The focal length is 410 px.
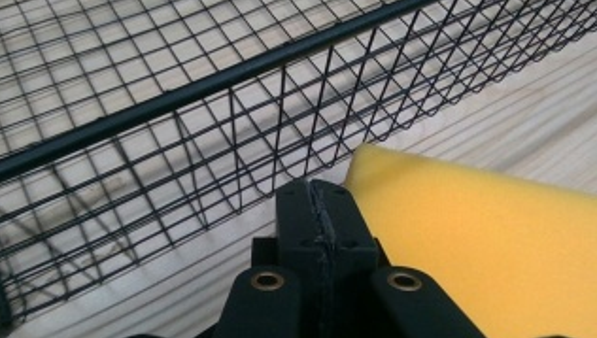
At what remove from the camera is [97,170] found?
0.155 metres

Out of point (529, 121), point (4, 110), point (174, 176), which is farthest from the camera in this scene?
point (529, 121)

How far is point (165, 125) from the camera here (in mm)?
170

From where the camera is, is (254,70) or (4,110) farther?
(4,110)

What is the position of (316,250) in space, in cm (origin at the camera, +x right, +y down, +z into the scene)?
(0.3, 1.5, 7.8)

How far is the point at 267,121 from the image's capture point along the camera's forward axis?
174 mm

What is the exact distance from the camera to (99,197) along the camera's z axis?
15.1 cm

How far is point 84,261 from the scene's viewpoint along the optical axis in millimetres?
139

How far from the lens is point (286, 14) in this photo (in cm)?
20.5

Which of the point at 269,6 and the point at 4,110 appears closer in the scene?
the point at 4,110

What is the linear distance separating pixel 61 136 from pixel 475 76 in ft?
0.583

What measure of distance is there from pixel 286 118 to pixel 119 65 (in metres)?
0.080

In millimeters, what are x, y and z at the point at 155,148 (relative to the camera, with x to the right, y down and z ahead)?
(-58, -8, 164)

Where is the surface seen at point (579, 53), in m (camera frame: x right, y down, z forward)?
(0.136, -0.056, 0.210)

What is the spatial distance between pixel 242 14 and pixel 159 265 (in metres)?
0.127

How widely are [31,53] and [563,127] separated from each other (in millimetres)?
241

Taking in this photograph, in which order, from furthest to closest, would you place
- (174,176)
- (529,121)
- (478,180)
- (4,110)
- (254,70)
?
(529,121) → (4,110) → (478,180) → (174,176) → (254,70)

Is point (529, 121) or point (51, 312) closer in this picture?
point (51, 312)

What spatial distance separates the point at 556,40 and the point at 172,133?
188 millimetres

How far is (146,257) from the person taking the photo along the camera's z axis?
0.142 meters

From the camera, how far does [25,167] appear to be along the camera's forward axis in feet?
0.219

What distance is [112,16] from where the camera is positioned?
7.70 inches

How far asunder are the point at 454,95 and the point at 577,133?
0.180ft
